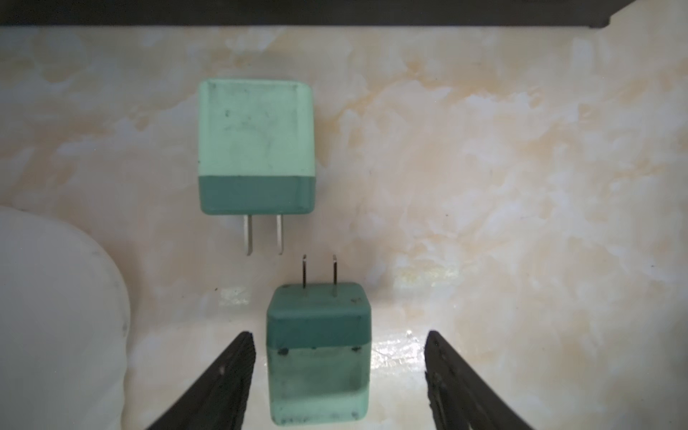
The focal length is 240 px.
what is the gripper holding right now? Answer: nothing, it looks open and empty
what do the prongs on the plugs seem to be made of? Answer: they look like they're made of metal.
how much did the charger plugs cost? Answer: can't tell from the photo
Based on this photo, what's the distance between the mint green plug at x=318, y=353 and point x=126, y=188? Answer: About 10.4 centimetres apart.
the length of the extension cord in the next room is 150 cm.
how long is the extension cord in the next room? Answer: the extension cord is 150 cm long.
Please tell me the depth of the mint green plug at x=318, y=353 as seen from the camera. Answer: 9.3 centimetres from the camera.
